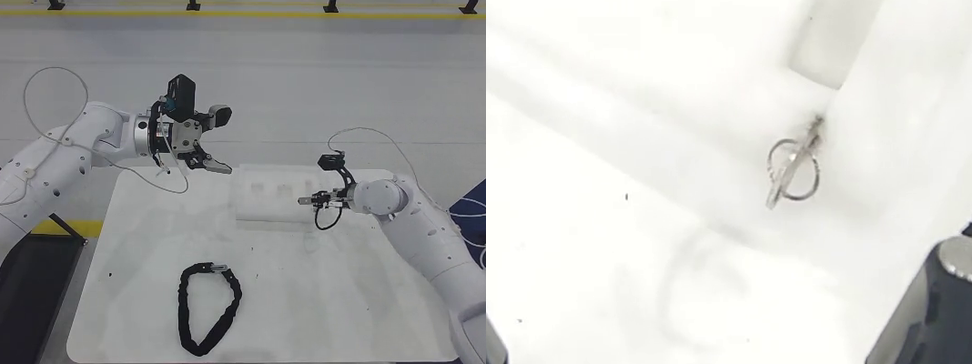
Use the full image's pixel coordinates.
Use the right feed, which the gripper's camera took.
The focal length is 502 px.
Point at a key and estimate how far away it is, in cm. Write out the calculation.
Location: (794, 173)
Edge pixels: (768, 160), (818, 164)
Size in pixels = sqrt((818 - 768)^2 + (164 - 160)^2) = 50 px
Actual size ≈ 1.8 cm
Depth = focal length * actual size / size in pixels = 502 * 1.8 / 50 = 18.1 cm
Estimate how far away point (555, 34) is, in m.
0.216
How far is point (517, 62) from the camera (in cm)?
27.3
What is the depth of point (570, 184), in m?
0.266
